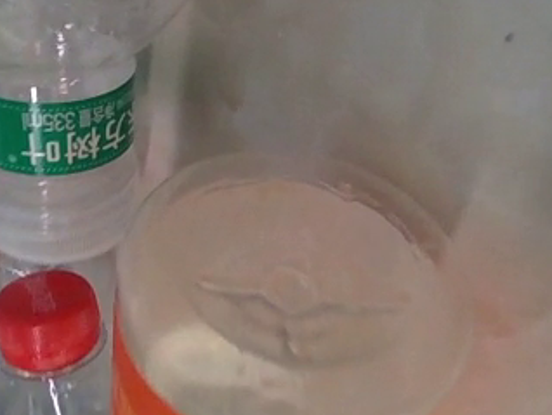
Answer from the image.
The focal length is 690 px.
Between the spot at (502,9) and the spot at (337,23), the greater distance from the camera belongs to the spot at (337,23).
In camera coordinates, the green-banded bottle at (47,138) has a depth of 14.6 cm.
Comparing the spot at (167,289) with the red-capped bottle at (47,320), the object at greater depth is the red-capped bottle at (47,320).
